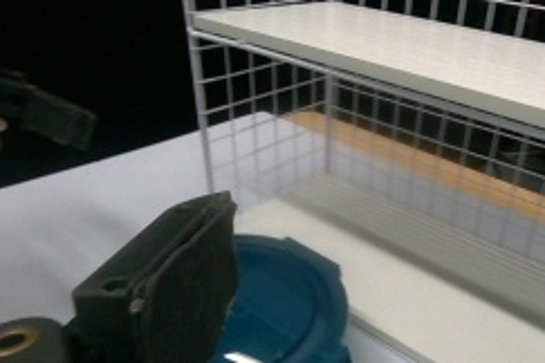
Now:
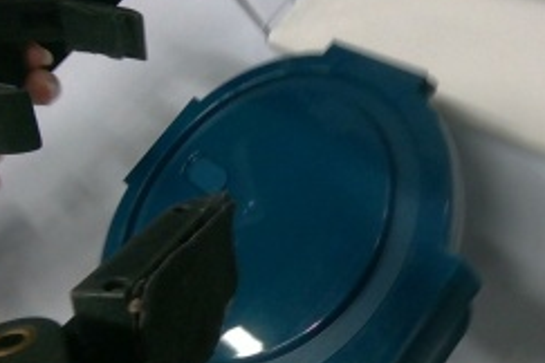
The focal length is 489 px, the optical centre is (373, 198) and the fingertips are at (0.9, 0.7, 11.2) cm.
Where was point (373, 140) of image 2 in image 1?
[304, 287]
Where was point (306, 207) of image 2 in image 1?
[257, 310]
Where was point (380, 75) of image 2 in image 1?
[313, 259]
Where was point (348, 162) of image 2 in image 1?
[288, 294]
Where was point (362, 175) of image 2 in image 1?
[296, 302]
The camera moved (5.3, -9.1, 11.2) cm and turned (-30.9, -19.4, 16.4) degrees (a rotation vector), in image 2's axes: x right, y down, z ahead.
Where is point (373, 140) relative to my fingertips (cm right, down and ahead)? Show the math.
Match in image 1: (304, 287)
Lens distortion: small
With the camera's turn undone = (304, 287) rotated by (30.9, 19.4, -16.4) degrees = (463, 6)
Parallax in y = 6 − 140 = -134 px
Pixels from centre = 6 − 198 = -192 px
Depth = (focal length × move down − pixels from centre × move ahead) / parallax = (489 × (-9.1) − (-192) × 11.2) / (-134) = (-4449.9 − (-2150.4)) / (-134) = -2299.5 / (-134) = 17.2 cm
Right of the camera = (x − centre x) × depth / focal length = (373 − 373) × 17.2 / 489 = 0.0 cm
Down from the camera = (y − centre y) × depth / focal length = (140 − 198) × 17.2 / 489 = -2.0 cm
Offset = (right, down, depth) − fingertips = (0.0, -2.0, 17.2) − (0.9, 0.7, 11.2) = (-0.9, -2.7, 6.0) cm
Between the fingers? no
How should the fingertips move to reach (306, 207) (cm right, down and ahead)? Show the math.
Match in image 1: (257, 310)
Lens distortion: small
With the camera's turn undone = (257, 310) rotated by (30.9, 19.4, -16.4) degrees = (423, 45)
Parallax in y = 45 − 207 = -162 px
Pixels from centre = 45 − 198 = -153 px
Depth = (focal length × move down − pixels from centre × move ahead) / parallax = (489 × (-9.1) − (-153) × 11.2) / (-162) = (-4449.9 − (-1713.6)) / (-162) = -2736.3 / (-162) = 16.9 cm
Right of the camera = (x − centre x) × depth / focal length = (306 − 373) × 16.9 / 489 = -2.3 cm
Down from the camera = (y − centre y) × depth / focal length = (207 − 198) × 16.9 / 489 = 0.3 cm
Offset = (right, down, depth) − fingertips = (-2.3, 0.3, 16.9) − (0.9, 0.7, 11.2) = (-3.2, -0.4, 5.7) cm
Between the fingers? no
